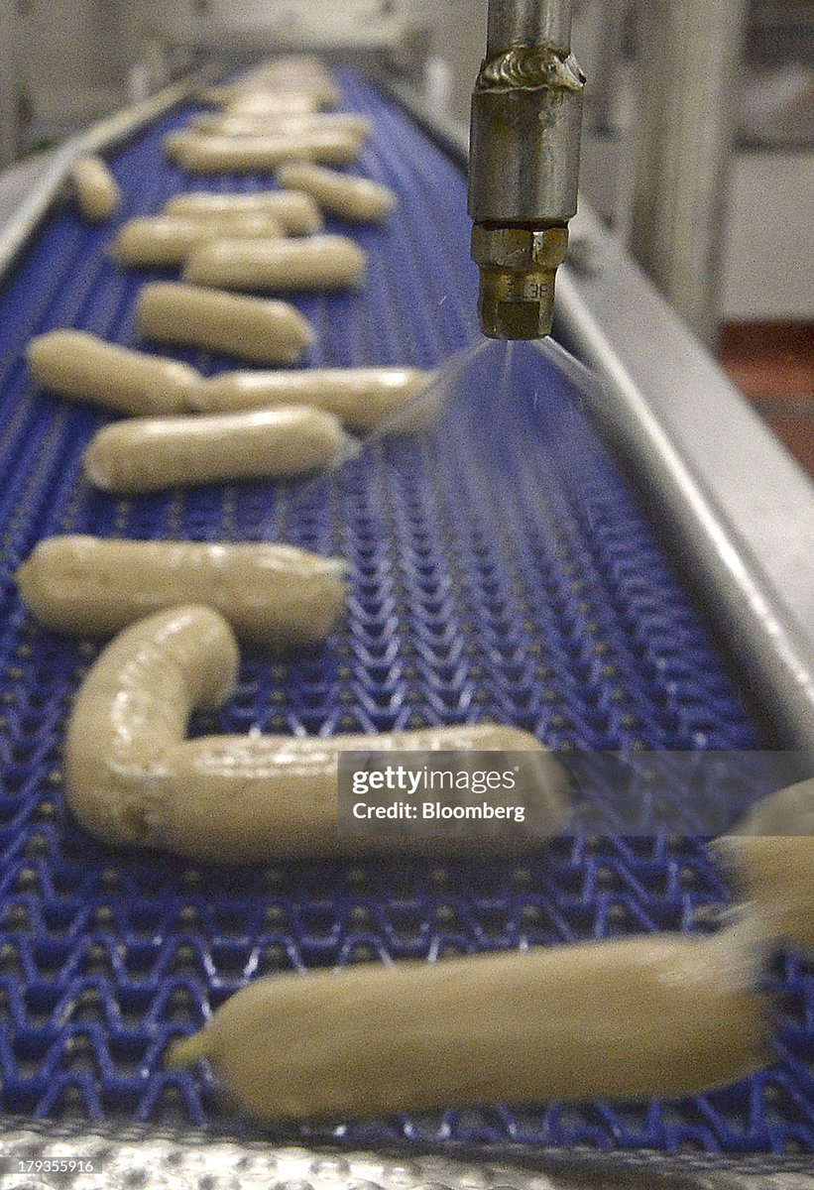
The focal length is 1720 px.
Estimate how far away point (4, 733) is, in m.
0.504
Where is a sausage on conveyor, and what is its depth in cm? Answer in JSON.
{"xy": [488, 1029], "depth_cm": 35.4}
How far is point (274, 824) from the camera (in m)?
0.437
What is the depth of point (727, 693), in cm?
51.4
